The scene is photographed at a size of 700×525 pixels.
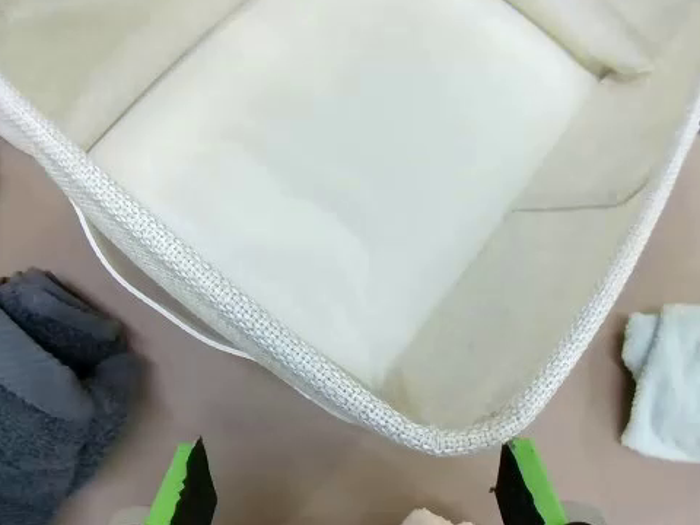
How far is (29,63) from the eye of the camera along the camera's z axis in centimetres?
17.1

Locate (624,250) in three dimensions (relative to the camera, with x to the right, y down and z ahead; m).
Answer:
(0.077, -0.004, 0.136)

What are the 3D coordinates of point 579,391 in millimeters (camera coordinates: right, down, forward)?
(125, 69, 264)

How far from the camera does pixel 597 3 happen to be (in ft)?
0.877

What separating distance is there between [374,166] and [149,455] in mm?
183

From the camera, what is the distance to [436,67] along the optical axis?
0.963ft

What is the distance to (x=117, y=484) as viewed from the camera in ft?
0.728

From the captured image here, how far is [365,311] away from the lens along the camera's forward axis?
0.254 metres

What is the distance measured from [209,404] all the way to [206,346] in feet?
0.091

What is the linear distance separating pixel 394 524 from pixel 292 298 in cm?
12.1

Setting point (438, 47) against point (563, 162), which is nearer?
point (563, 162)

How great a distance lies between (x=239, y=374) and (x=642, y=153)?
0.654ft

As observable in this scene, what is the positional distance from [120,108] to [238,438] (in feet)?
0.583

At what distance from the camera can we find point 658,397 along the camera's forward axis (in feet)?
0.772

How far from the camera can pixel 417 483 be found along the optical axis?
24.1 cm

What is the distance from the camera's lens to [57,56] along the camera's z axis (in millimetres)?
184

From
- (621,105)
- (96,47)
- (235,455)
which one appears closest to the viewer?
(96,47)

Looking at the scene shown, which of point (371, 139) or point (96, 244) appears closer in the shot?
point (96, 244)

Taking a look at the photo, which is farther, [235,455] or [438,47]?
[438,47]

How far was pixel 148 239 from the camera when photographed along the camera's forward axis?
0.123 meters

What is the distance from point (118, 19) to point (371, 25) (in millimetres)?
150

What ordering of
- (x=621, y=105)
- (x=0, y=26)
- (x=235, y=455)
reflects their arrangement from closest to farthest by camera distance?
(x=0, y=26)
(x=235, y=455)
(x=621, y=105)

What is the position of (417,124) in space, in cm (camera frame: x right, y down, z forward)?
(3.7, -7.6, 28.2)
